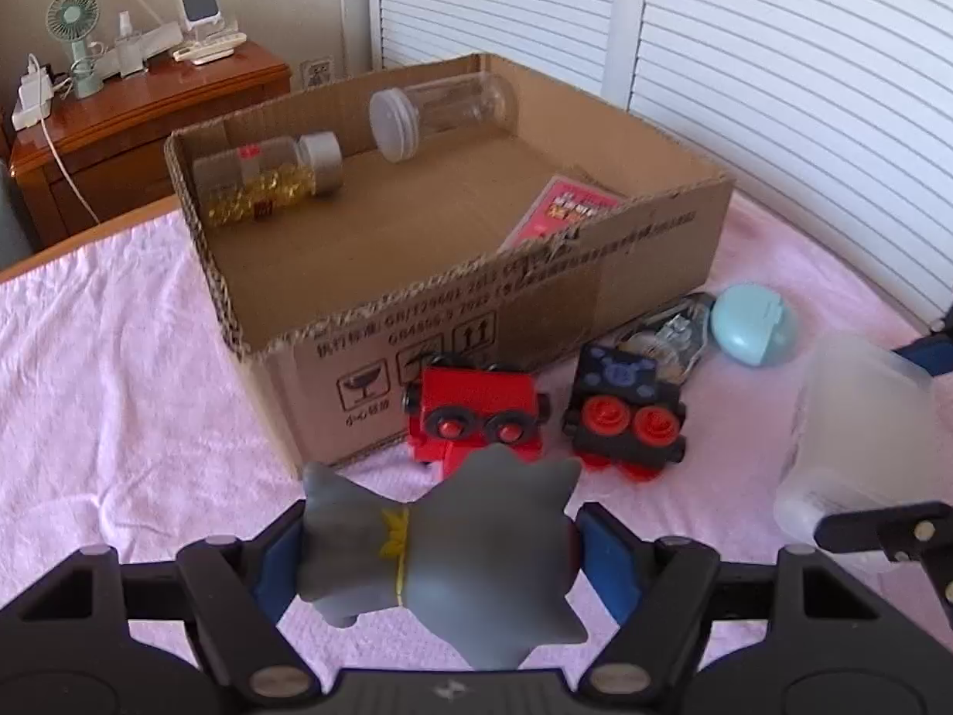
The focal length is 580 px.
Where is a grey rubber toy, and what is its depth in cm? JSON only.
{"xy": [488, 545], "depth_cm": 12.5}
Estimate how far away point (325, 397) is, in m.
0.205
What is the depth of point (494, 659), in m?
0.123
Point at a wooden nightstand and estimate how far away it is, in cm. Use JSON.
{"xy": [110, 136], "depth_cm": 70.8}
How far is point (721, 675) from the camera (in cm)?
5.7
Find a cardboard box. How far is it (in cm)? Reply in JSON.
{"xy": [308, 297], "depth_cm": 29.5}
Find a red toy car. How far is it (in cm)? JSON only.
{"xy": [462, 408], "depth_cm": 20.2}
